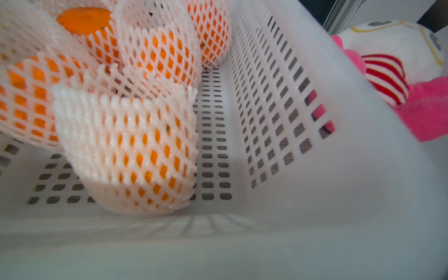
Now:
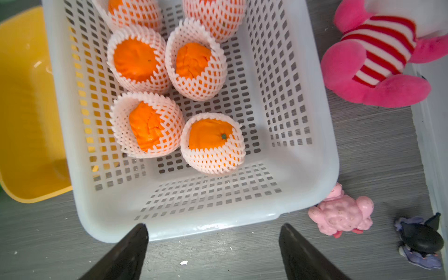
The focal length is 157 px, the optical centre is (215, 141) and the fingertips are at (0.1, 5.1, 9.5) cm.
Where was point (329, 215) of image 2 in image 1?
out of view
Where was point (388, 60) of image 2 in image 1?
[388, 88]
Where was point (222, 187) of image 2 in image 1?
[120, 227]
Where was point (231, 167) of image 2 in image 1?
[157, 178]
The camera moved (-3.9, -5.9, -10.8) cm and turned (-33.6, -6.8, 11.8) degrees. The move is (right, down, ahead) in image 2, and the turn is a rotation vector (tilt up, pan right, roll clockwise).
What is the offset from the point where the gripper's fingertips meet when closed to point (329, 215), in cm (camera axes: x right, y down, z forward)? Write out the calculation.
In image 1: out of view, so can't triangulate
Depth ≈ 20.4 cm
Right of the camera ≈ 14.9 cm
Down from the camera ≈ 9.0 cm
From the fingertips = (right, down, depth) - fingertips = (14.9, 9.0, 20.4) - (0.1, 5.1, 9.5) = (14.8, 3.9, 10.9) cm
Between the fingers? no
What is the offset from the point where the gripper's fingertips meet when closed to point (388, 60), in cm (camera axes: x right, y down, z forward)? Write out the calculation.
In image 1: (388, 88)
Lens distortion: small
Without the rotation = (388, 88) rotated by (33.6, 6.8, -11.8) degrees = (573, -204)
Parallax in y = -204 - 60 = -264 px
Pixels from centre = -204 - 141 = -345 px
Depth = (focal length * move down - pixels from centre * move ahead) / parallax = (157 * (-5.9) - (-345) * (-10.8)) / (-264) = (-926.3 - 3726) / (-264) = -4652.3 / (-264) = 17.6 cm
Right of the camera ≈ 19.4 cm
Down from the camera ≈ -8.5 cm
From the fingertips = (right, down, depth) - fingertips = (19.4, -8.5, 17.6) - (0.1, 5.1, 9.5) = (19.3, -13.6, 8.1) cm
Between the fingers? no
